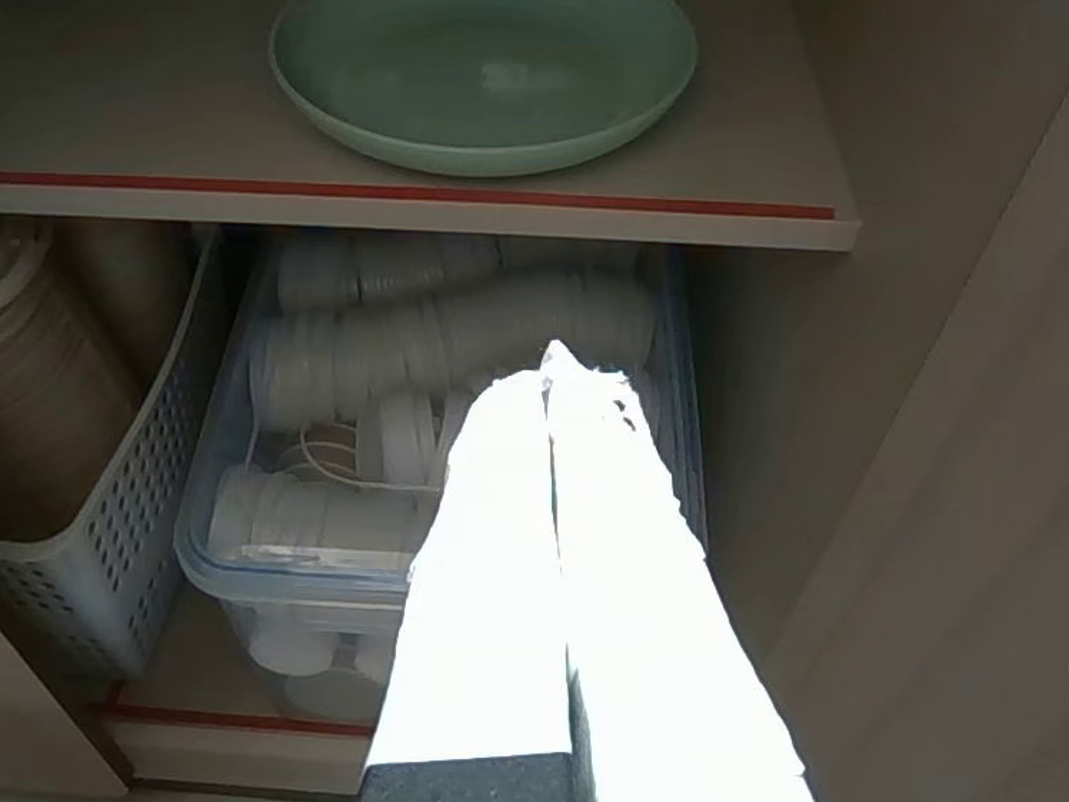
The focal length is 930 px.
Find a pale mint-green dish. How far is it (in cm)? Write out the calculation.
Position in the image: (483, 60)
Edge pixels: (270, 60), (695, 60)
Size in pixels = 695 - 270 = 425 px
Physical size ≈ 19.9 cm
Depth = focal length * physical size / size in pixels = 930 * 19.9 / 425 = 43.5 cm
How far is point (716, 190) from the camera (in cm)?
39.7
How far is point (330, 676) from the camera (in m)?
0.620
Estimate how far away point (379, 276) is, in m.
0.671
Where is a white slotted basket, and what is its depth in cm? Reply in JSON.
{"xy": [89, 579], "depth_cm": 59.5}
